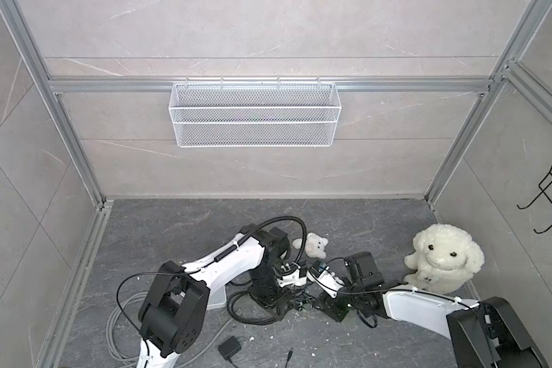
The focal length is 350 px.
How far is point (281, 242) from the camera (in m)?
0.805
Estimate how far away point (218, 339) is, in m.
0.903
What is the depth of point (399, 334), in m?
0.919
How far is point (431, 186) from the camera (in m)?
1.237
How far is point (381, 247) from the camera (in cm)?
110.4
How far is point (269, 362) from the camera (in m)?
0.869
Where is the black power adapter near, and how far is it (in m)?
(230, 346), 0.875 m
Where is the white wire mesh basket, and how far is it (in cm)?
(253, 119), 96.3 cm
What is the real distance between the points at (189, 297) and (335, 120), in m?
0.610
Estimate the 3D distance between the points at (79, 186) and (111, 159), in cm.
14.2
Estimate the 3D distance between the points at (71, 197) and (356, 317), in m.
0.916
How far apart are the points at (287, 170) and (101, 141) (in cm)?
60.6
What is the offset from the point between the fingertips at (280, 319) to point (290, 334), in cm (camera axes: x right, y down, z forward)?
3.0, 4.9, 3.7
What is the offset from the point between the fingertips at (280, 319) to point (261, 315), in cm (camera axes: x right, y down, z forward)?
-4.6, 0.7, 6.8
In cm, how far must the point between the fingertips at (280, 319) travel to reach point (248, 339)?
10.3
